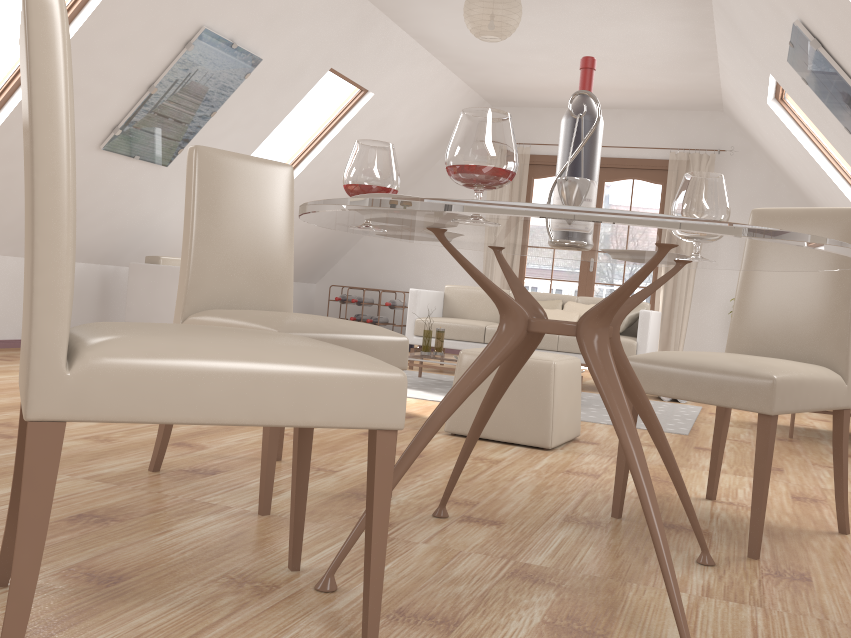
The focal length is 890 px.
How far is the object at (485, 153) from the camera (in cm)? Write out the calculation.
Edge pixels: (481, 107), (481, 199)
Physical size ≈ 16.9 cm
Size in pixels = 199 - 107 = 92 px
Depth = focal length × physical size / size in pixels = 890 × 16.9 / 92 = 163.5 cm
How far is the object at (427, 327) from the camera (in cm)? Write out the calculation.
Edge pixels: (427, 307), (430, 352)
Physical size ≈ 30.5 cm
Size in pixels = √((430 - 427)² + (352 - 307)²) = 45 px
Depth = focal length × physical size / size in pixels = 890 × 30.5 / 45 = 603.2 cm
